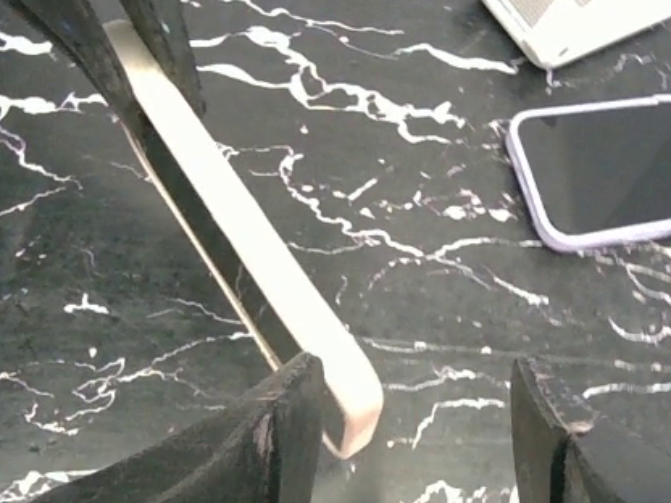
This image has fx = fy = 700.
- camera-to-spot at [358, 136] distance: 13.6 in.
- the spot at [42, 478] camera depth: 10.6 in.
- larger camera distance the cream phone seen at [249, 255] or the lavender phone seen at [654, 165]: The lavender phone.
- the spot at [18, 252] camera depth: 12.1 in.
